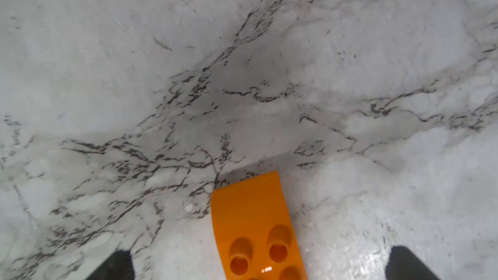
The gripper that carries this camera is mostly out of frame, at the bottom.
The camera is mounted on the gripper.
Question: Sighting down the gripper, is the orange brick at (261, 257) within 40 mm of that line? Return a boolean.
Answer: True

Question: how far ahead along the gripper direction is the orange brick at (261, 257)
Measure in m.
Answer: Something like 0.019 m.

